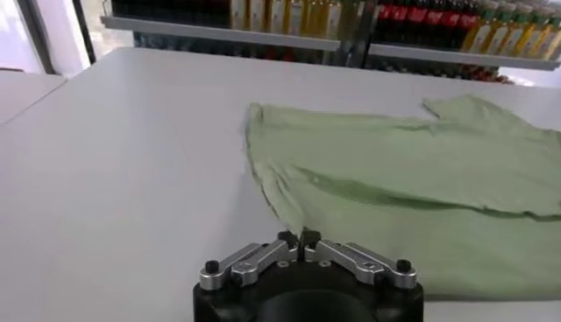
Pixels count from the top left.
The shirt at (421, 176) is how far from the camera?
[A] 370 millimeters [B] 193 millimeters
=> [A]
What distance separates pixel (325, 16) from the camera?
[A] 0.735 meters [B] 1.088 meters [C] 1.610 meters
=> [B]
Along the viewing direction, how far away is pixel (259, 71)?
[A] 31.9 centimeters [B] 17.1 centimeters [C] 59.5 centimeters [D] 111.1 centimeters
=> [C]
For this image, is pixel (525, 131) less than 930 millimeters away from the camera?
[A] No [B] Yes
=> [B]
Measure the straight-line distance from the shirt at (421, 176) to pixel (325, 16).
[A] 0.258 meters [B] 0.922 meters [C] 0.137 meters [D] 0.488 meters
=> [B]
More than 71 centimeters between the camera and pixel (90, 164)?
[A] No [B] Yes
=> [A]
